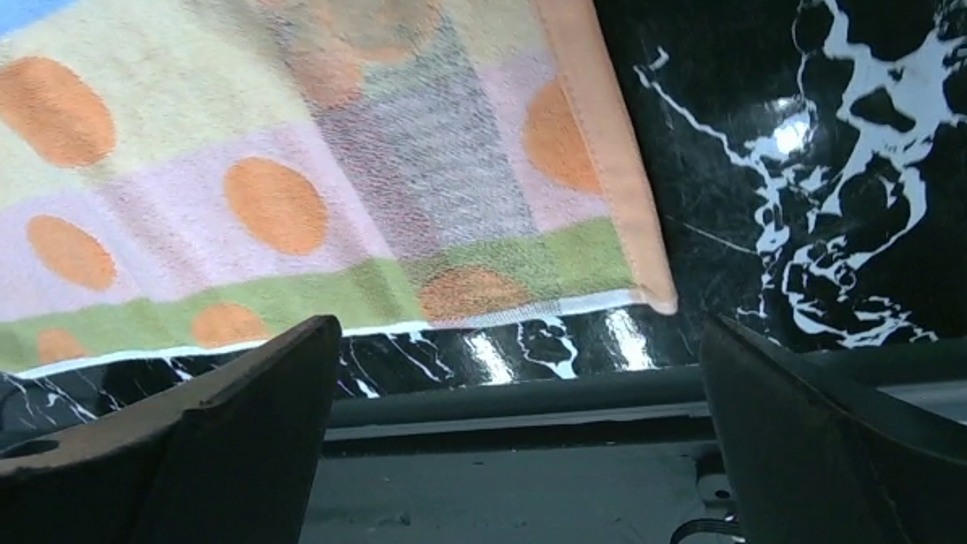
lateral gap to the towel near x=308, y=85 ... left: 7.0 centimetres
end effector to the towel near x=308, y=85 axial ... 9.8 centimetres
